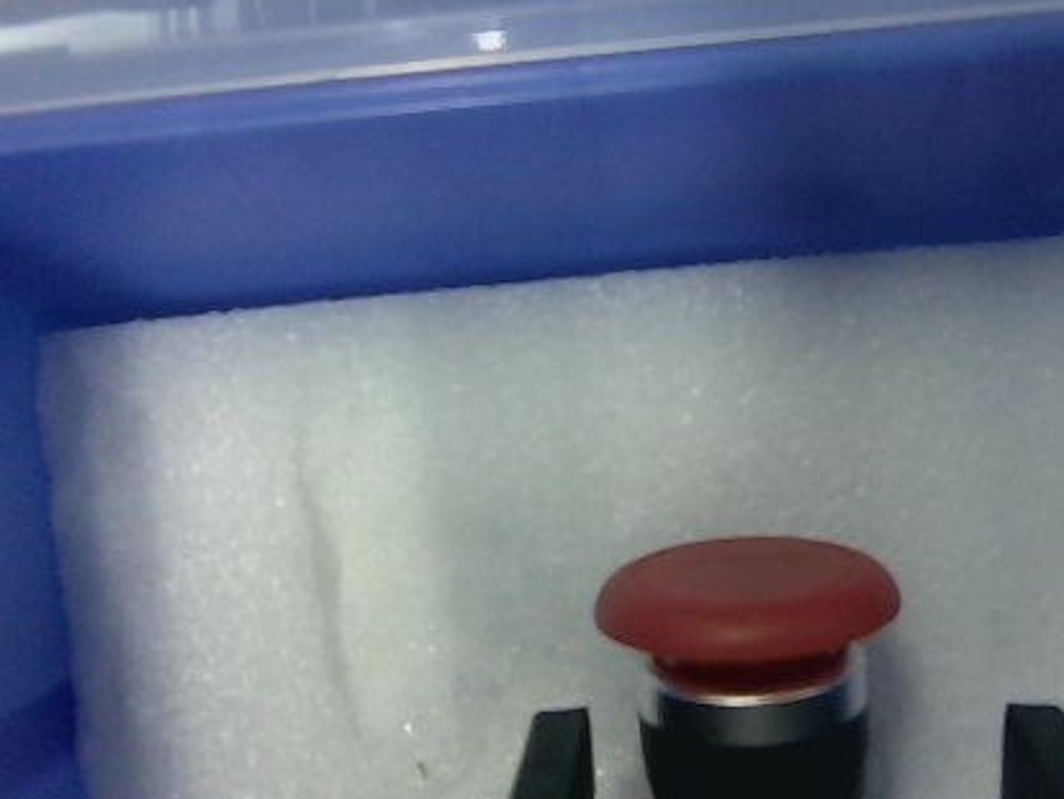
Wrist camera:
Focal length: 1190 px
Input: What's the overall length of the red mushroom-capped push-button at x=744, y=612? Say it as you would aloud.
Output: Four centimetres
